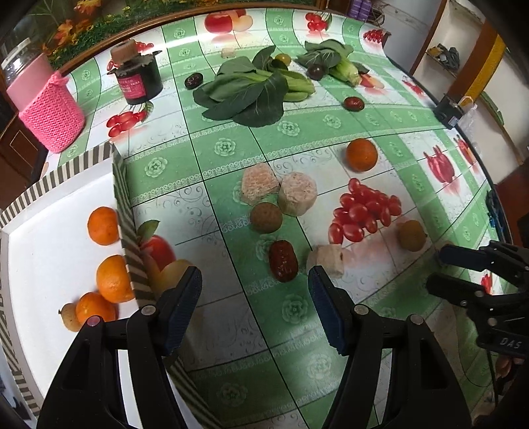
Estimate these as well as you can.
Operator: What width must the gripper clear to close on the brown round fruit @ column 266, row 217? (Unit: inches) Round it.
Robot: 1 in, roughly.
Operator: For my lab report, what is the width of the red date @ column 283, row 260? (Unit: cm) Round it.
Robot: Around 2 cm across.
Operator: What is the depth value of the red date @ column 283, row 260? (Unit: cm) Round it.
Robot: I'd estimate 13 cm.
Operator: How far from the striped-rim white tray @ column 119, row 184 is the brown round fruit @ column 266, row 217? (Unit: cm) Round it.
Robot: 12 cm
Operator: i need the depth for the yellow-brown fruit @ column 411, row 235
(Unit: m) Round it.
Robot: Depth: 0.14 m.
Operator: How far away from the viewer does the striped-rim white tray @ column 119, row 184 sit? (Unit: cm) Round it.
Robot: Looks like 13 cm.
